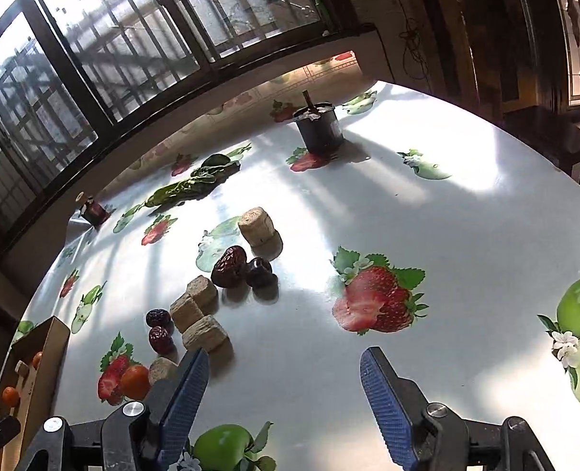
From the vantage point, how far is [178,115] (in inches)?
46.61

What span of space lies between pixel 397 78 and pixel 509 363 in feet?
4.695

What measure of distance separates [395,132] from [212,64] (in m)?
1.163

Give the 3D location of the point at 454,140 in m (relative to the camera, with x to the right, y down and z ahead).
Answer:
(0.181, -0.111, 0.278)

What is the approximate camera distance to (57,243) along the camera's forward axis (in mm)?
1401

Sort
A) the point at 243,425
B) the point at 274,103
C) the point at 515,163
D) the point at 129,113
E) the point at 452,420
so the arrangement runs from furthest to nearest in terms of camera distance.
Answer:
the point at 129,113, the point at 274,103, the point at 515,163, the point at 243,425, the point at 452,420

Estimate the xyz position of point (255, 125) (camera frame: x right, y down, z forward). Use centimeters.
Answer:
(-7.7, -25.1, 63.3)

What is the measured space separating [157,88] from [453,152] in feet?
4.694

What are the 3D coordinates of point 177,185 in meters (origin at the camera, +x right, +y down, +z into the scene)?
(-0.198, -0.093, 0.494)

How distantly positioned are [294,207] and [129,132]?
4.105 ft

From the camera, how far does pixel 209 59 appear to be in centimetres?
117.9

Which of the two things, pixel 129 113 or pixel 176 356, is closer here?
pixel 176 356

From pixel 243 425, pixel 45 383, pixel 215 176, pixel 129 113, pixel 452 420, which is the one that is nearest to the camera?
pixel 452 420

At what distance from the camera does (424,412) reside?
0.220 ft

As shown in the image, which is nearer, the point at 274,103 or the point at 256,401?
the point at 256,401

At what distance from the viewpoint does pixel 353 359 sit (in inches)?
6.89

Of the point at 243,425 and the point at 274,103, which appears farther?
the point at 274,103

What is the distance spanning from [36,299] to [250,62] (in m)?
1.176

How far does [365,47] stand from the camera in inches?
43.96

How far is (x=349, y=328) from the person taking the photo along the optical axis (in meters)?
0.194

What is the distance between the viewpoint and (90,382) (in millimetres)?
248

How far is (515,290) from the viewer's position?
0.157 meters

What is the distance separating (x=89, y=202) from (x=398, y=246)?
0.761 m
